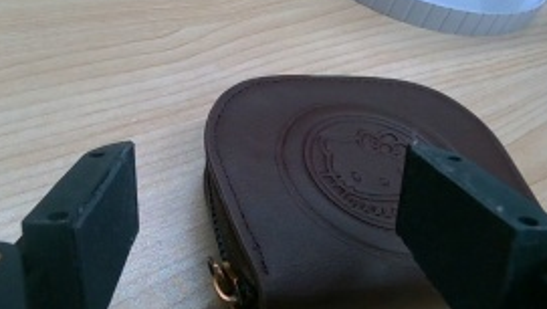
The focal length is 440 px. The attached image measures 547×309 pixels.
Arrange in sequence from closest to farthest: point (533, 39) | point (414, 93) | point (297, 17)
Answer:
point (414, 93)
point (297, 17)
point (533, 39)

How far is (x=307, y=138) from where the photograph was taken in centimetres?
14.6

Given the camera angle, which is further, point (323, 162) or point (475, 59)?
point (475, 59)

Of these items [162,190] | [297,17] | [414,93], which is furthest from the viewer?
[297,17]

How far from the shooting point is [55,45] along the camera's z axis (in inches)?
7.28

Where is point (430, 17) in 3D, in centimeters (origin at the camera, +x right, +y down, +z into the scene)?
(8.9, -7.9, 25.9)

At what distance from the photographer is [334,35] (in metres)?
0.239

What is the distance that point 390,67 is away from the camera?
231 mm

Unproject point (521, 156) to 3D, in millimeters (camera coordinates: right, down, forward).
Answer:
(110, 1, 209)

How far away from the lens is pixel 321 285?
114 mm

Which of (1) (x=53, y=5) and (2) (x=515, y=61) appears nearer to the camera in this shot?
(1) (x=53, y=5)

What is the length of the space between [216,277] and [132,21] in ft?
0.475

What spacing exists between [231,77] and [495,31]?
6.78 inches

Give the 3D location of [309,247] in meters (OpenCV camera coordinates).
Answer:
(0.009, 0.025, 0.119)

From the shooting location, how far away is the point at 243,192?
12.5 centimetres

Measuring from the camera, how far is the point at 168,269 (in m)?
0.135

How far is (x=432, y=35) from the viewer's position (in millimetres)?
260

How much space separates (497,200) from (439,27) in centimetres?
20.8

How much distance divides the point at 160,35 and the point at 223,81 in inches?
1.65

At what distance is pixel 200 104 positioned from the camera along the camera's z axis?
183 mm

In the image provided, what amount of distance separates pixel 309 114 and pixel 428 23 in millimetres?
145

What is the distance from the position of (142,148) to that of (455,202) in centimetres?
11.4
